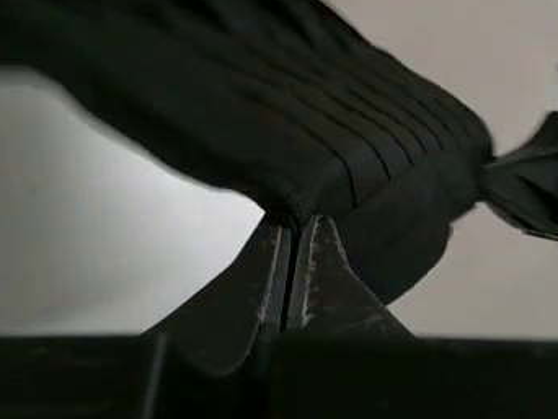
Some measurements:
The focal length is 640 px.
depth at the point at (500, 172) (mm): 449
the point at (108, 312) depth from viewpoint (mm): 651
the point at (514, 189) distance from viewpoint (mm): 456
